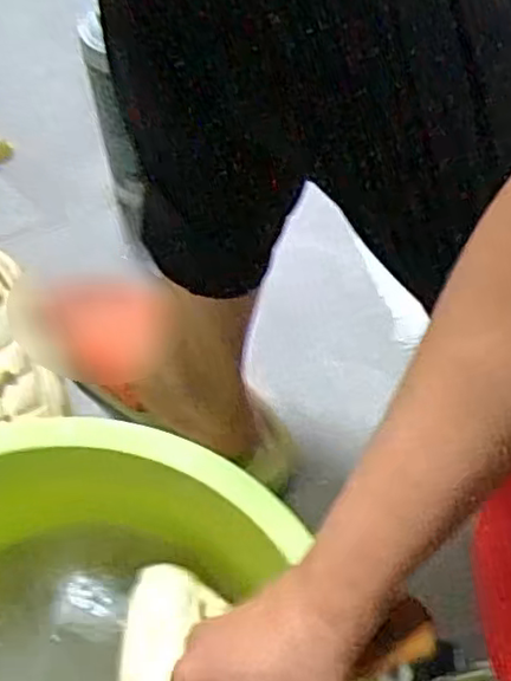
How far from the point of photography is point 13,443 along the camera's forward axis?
48.2cm

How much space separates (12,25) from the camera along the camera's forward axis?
3.051 ft

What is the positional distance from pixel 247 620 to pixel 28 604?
0.287m

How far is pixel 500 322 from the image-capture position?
291mm

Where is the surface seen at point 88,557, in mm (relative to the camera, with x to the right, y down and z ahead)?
(-126, 163, 565)

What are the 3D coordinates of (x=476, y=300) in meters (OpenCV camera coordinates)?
(0.085, -0.015, 0.296)

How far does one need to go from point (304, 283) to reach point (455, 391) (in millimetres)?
375

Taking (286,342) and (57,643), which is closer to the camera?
(57,643)

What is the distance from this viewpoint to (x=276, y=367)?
702mm

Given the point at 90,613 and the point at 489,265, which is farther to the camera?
the point at 90,613

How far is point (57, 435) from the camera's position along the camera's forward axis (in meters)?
0.487

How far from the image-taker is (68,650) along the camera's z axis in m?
0.550

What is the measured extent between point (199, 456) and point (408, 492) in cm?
20.0

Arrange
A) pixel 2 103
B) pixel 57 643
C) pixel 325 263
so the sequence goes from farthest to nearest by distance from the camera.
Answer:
pixel 2 103 > pixel 325 263 > pixel 57 643

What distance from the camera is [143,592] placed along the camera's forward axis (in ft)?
1.712

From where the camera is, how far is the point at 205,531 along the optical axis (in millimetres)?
536

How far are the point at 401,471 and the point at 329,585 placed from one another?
58 mm

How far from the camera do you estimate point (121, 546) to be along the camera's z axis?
0.561 metres

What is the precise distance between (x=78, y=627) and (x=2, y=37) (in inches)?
27.62

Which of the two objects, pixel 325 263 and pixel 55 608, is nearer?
pixel 55 608

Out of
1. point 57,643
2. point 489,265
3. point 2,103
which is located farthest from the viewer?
point 2,103

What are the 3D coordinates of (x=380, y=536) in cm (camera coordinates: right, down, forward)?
(5.2, 8.2, 31.3)

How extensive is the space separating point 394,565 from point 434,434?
0.058 m
